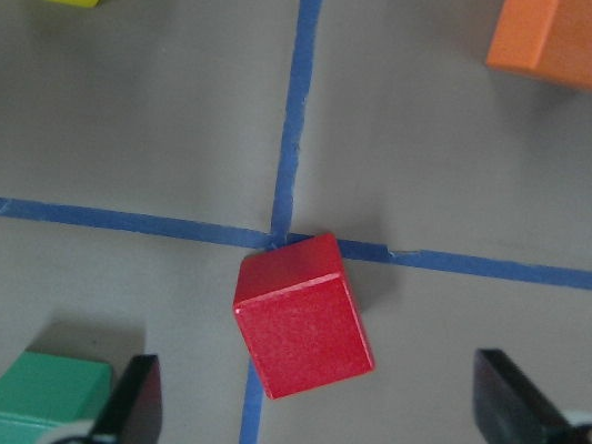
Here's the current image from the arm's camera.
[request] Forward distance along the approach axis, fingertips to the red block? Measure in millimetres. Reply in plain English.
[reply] 55 millimeters or so.
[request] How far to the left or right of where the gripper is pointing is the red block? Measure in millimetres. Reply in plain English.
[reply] From here, 3 millimeters to the left.
